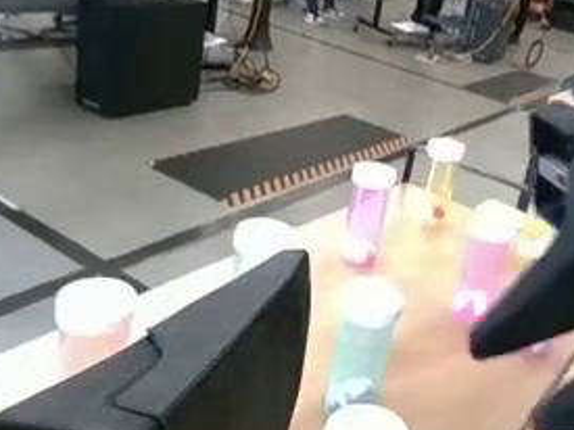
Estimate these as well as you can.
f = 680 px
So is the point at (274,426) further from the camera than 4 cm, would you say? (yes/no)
Yes
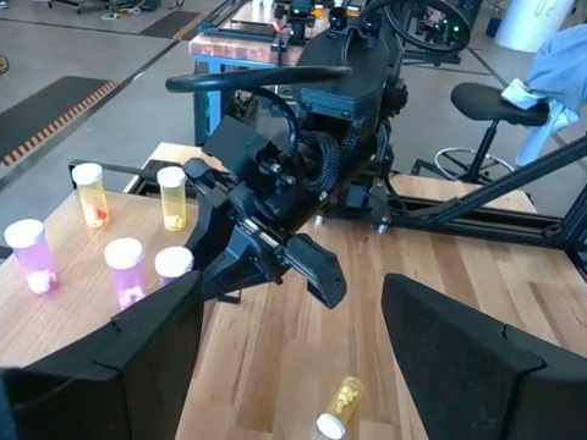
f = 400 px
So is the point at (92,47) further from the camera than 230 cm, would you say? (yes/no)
Yes
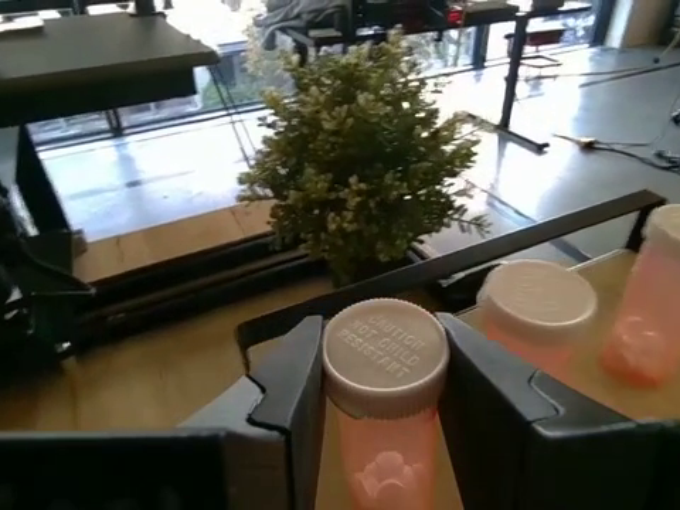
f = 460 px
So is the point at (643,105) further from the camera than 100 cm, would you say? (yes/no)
Yes
